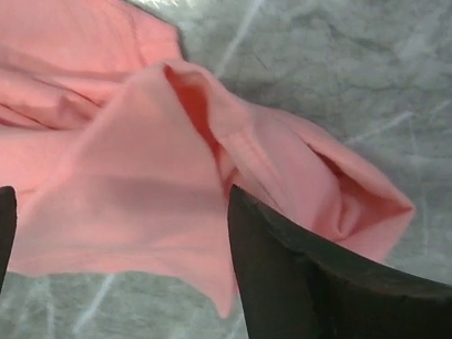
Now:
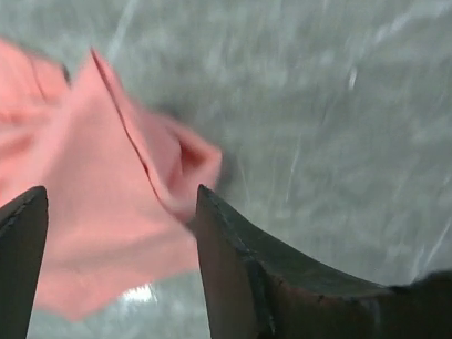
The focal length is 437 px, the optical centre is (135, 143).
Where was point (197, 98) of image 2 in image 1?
[377, 101]
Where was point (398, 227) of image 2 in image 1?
out of view
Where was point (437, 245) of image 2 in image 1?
out of view
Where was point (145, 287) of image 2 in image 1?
hidden
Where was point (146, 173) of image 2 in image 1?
moved
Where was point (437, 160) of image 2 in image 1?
out of view
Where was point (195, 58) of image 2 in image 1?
[386, 39]
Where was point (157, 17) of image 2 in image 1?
out of view
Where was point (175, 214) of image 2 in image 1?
hidden
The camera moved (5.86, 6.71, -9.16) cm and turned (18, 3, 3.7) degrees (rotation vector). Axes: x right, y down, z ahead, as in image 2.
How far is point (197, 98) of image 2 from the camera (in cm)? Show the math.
Match in image 1: (377, 101)
Lens distortion: small
With the camera's turn undone = (377, 101) rotated by (-18, -3, -3.7) degrees = (352, 224)
Parallax in x = 352 - 197 = 155 px
Pixels from centre = 352 - 135 = 217 px
Depth = (focal length × move right - pixels from centre × move ahead) / parallax = (437 × 5.86 - 217 × (-9.16)) / 155 = (2560.82 - (-1987.72)) / 155 = 4548.54 / 155 = 29.3 cm
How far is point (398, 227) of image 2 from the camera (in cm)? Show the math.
Match in image 1: out of view, so can't triangulate
Estimated depth ≈ 25.6 cm
